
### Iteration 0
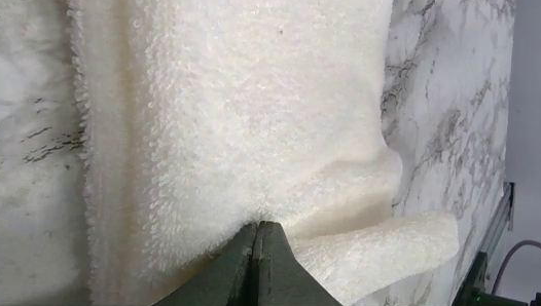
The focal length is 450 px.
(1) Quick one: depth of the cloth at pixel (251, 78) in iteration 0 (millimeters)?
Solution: 132 mm
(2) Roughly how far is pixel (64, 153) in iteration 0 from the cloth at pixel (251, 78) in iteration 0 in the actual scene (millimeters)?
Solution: 56 mm

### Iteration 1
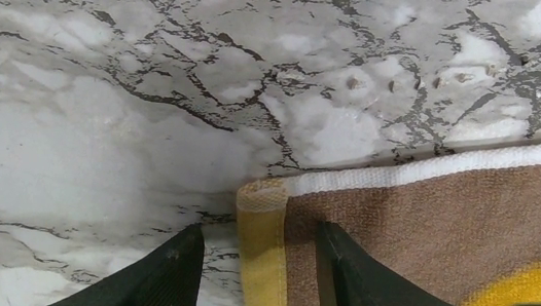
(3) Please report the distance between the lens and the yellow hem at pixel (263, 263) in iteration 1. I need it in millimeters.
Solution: 154 mm
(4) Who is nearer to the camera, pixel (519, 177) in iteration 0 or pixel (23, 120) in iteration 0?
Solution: Pixel (23, 120) in iteration 0
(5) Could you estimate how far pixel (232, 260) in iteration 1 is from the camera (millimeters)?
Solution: 156 mm
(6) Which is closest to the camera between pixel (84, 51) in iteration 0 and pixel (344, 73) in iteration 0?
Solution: Pixel (84, 51) in iteration 0
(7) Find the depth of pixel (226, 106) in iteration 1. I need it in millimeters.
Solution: 132 mm
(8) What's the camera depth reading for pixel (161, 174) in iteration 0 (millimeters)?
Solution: 108 mm
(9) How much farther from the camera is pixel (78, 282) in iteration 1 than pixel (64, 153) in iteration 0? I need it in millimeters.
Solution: 55 mm
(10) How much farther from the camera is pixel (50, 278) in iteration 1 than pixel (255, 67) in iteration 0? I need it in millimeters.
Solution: 21 mm
